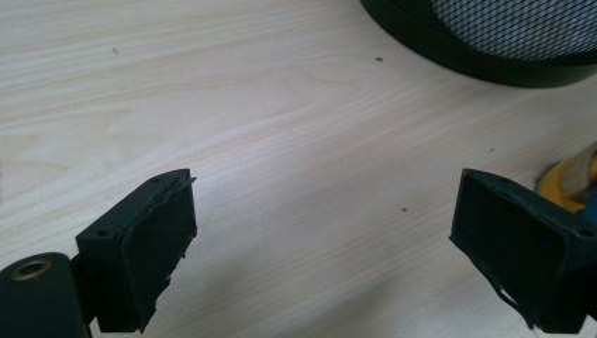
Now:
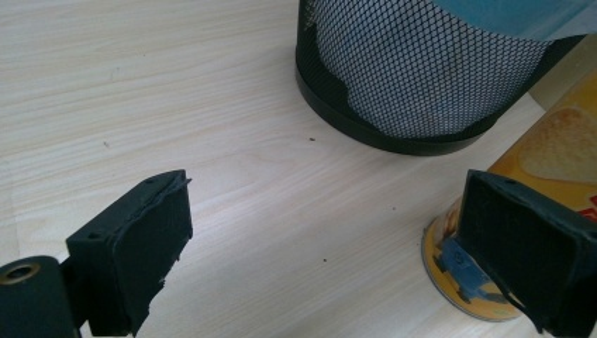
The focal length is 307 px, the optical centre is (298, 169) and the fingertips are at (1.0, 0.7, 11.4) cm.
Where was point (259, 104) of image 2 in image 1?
[309, 15]
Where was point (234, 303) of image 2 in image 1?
[284, 258]
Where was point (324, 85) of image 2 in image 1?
out of view
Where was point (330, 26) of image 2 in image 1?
out of view
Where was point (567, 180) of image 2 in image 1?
out of view
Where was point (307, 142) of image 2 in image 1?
[373, 63]
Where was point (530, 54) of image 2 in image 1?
out of view
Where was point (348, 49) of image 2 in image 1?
out of view
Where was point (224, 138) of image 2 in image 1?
[266, 52]
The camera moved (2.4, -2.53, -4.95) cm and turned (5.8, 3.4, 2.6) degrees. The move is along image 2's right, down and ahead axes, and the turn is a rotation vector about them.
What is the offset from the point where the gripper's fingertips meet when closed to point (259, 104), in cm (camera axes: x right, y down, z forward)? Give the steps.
Match in image 1: (309, 15)
Lens distortion: small
Without the rotation = (309, 15) rotated by (-5.8, -3.4, -2.6) degrees = (285, 52)
Shift in y = 52 - 104 = -52 px
Pixels from centre = 52 - 169 = -117 px
Depth = (focal length * move down - pixels from centre * move ahead) / shift = (307 * (-2.53) - (-117) * (-4.95)) / (-52) = (-776.71 - 579.15) / (-52) = -1355.86 / (-52) = 26.1 cm
Right of the camera = (x - centre x) * depth / focal length = (259 - 298) * 26.1 / 307 = -3.3 cm
Down from the camera = (y - centre y) * depth / focal length = (104 - 169) * 26.1 / 307 = -5.5 cm
From the fingertips = (right, down, depth) - fingertips = (-3.3, -5.5, 26.1) - (1.0, 0.7, 11.4) = (-4.3, -6.2, 14.7) cm
Is that point where the fingertips would close? no
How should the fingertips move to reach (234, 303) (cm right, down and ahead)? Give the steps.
Match in image 1: (284, 258)
Lens distortion: small
Without the rotation = (284, 258) rotated by (-5.8, -3.4, -2.6) degrees = (270, 294)
Shift in x = 270 - 234 = 36 px
Pixels from centre = 270 - 298 = -28 px
Depth = (focal length * move right - pixels from centre * move ahead) / shift = (307 * 2.4 - (-28) * (-4.95)) / 36 = (736.8 - 138.6) / 36 = 598.2 / 36 = 16.6 cm
Right of the camera = (x - centre x) * depth / focal length = (234 - 298) * 16.6 / 307 = -3.5 cm
Down from the camera = (y - centre y) * depth / focal length = (303 - 169) * 16.6 / 307 = 7.2 cm
From the fingertips = (right, down, depth) - fingertips = (-3.5, 7.2, 16.6) - (1.0, 0.7, 11.4) = (-4.5, 6.5, 5.2) cm
Is that point where the fingertips would close? no
